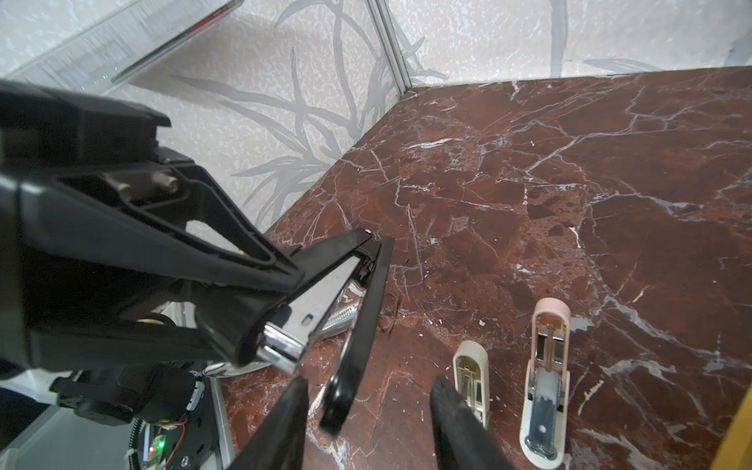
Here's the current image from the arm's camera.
Hey, quick one: is the opened pink stapler at (x=547, y=391) or the opened beige stapler at (x=472, y=374) farther from the gripper's fingertips?
opened pink stapler
In the direction the gripper is pointing, would moving 0.046 m take the fingertips beyond the black stapler at (x=364, y=313)?
Yes.
Tell me whether the opened pink stapler at (x=547, y=391) is left or right of the black stapler at (x=364, y=313) in the image.
right
